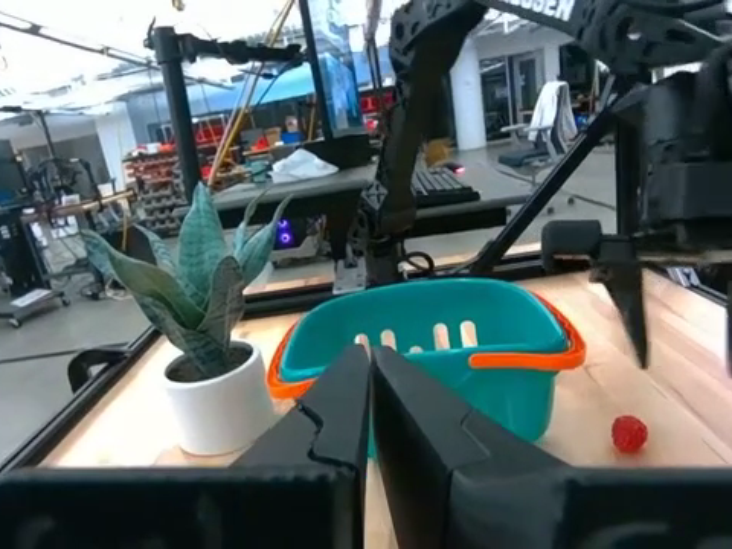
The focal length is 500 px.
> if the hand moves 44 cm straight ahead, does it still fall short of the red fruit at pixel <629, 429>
no
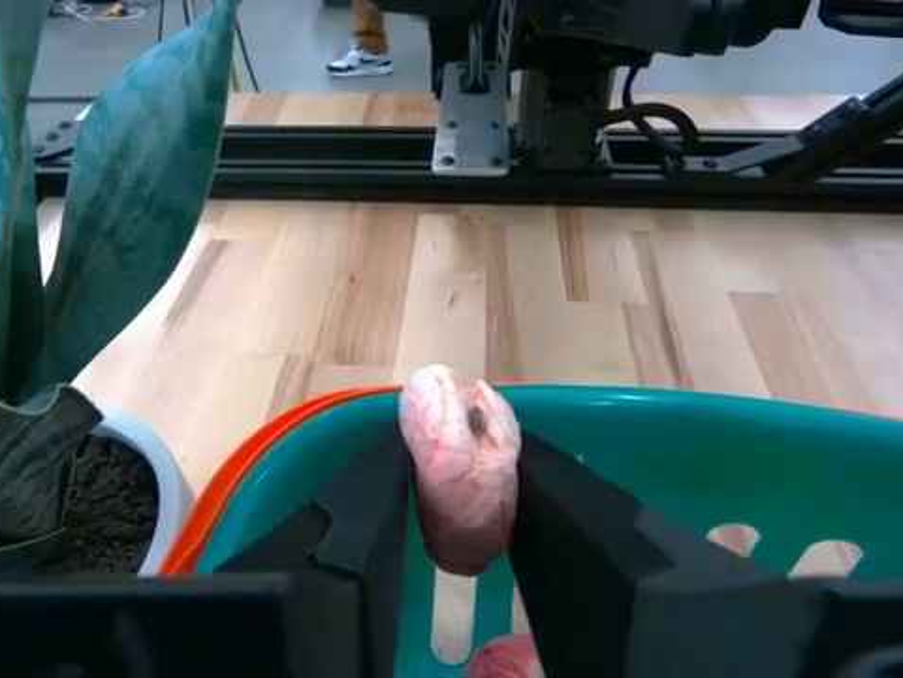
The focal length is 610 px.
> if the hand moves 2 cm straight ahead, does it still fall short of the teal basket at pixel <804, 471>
yes
